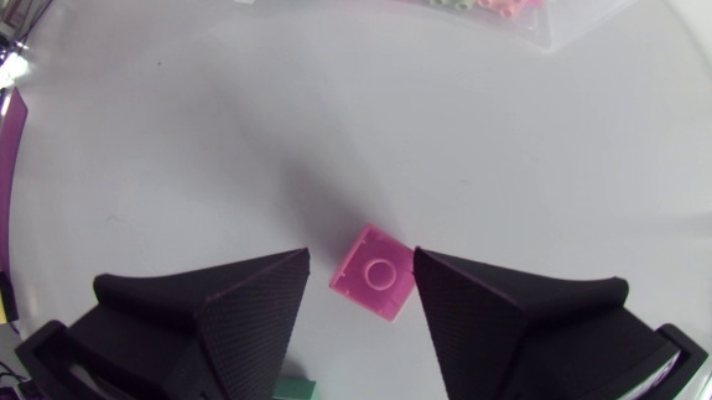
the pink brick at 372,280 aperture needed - 1.3 in
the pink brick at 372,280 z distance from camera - 4.6 in
